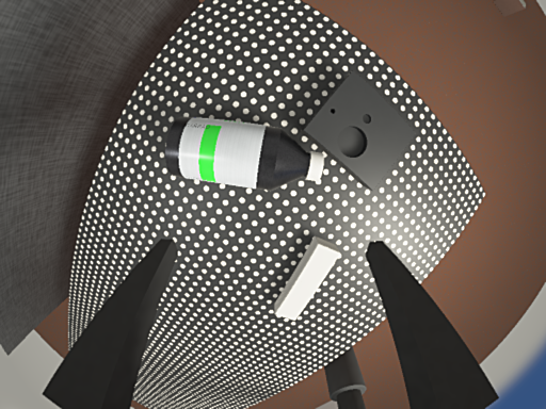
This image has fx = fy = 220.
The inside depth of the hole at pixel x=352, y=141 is 0.4 in.
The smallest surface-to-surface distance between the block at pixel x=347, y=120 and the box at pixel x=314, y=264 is 3.3 in.
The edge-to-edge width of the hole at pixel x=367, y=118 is 0.4 in.
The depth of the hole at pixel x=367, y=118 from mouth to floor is 0.2 in.
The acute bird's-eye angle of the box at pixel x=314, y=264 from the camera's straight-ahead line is 23°.
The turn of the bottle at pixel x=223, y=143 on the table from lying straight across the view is 9°.
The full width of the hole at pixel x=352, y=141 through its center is 1.3 in.
